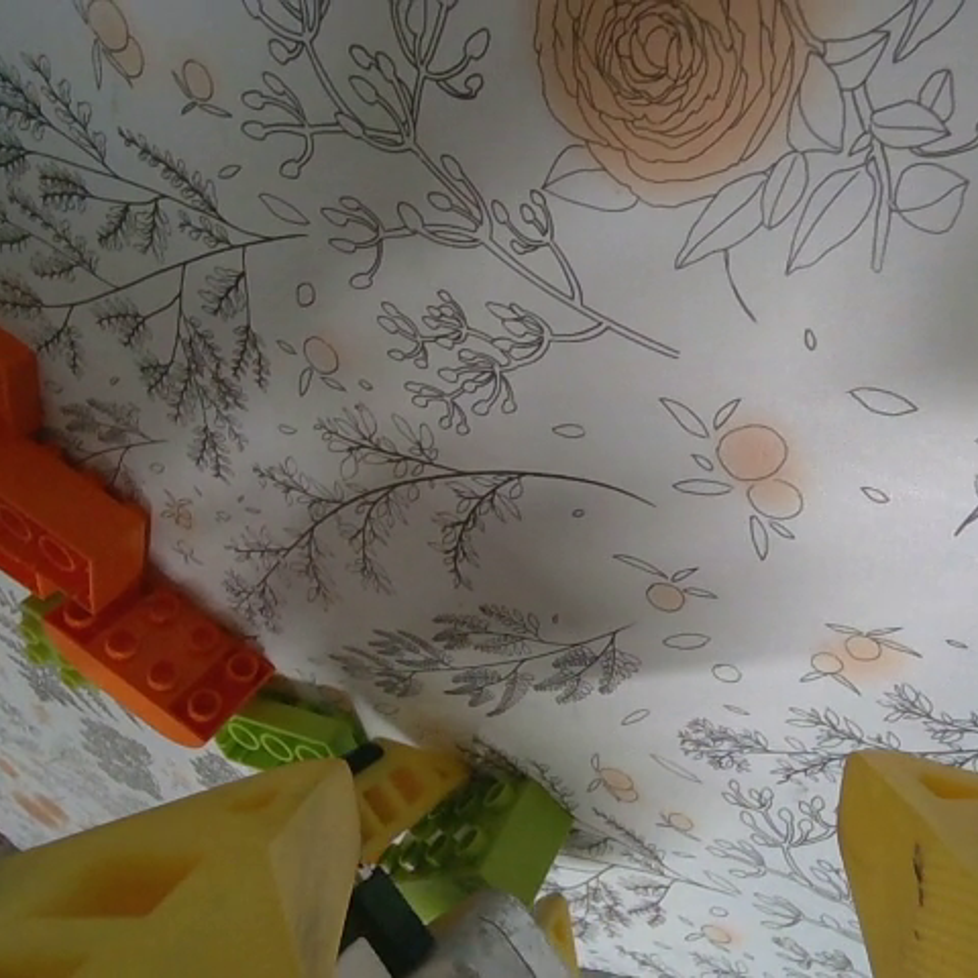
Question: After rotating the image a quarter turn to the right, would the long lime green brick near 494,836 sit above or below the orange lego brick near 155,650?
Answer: below

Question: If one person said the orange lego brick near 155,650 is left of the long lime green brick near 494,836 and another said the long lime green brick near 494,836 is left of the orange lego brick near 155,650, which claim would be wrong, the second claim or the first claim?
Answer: the second claim

